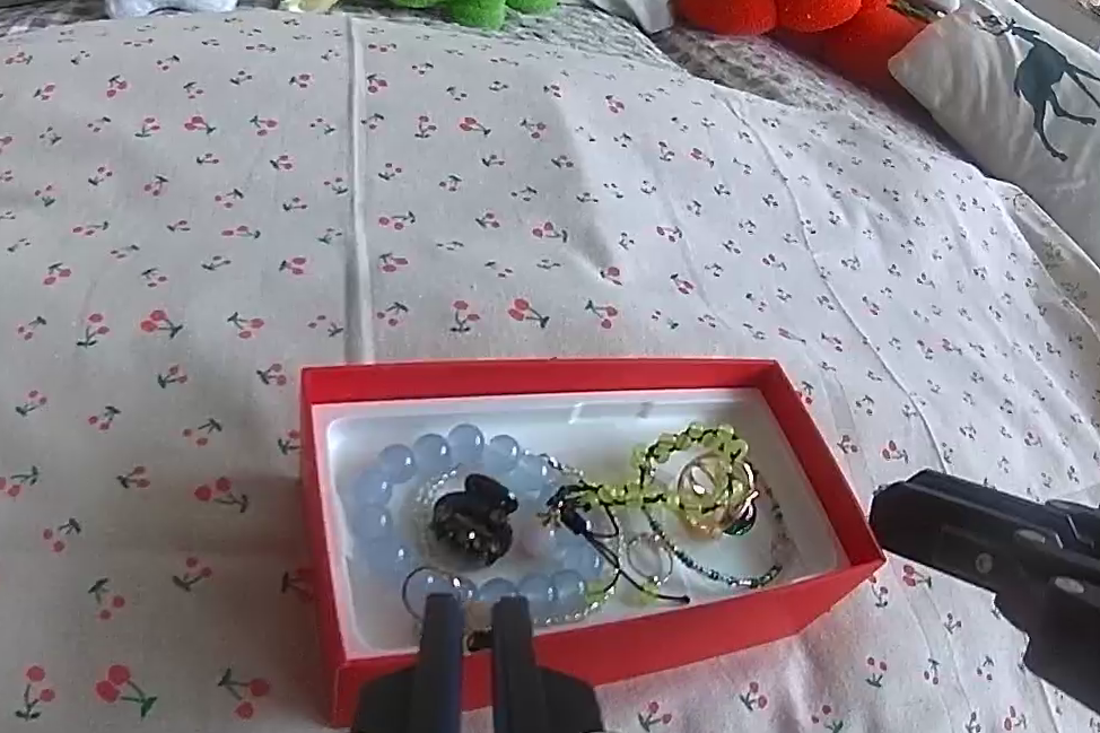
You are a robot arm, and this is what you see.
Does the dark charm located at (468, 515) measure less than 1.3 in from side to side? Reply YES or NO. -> YES
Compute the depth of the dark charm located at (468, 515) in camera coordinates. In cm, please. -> Estimated at 19.1 cm.
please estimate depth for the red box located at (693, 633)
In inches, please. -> 7.7 in from the camera.
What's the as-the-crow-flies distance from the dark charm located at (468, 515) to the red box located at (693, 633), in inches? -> They're about 3.0 in apart.
